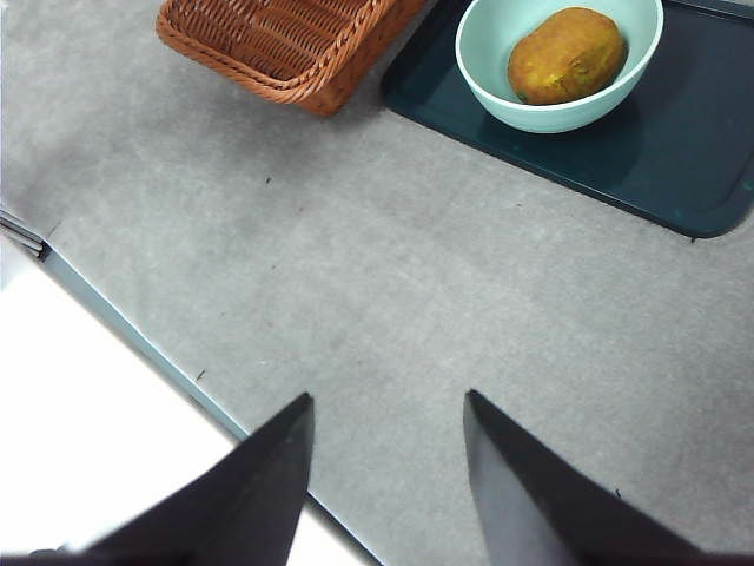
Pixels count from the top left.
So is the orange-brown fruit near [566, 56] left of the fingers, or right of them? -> right
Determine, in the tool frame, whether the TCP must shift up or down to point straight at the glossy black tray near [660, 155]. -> For pointing at the glossy black tray near [660, 155], the required vertical shift in the end effector's frame is up.
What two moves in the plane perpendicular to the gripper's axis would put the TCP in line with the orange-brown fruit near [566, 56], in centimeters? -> It's 10.9 cm right and 8.2 cm up.
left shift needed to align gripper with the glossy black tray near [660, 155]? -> no
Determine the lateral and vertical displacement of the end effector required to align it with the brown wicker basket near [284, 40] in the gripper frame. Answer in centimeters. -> It's 8.8 cm left and 9.9 cm up in the gripper's frame.
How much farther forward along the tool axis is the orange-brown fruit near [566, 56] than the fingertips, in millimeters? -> 248 mm more.
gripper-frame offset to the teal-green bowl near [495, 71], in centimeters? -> The TCP reaches the teal-green bowl near [495, 71] after a tool-frame translation of 7.5 cm right, 7.4 cm up and 29.2 cm forward.
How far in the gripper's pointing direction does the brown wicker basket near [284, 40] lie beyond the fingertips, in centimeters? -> It's 40.2 cm.
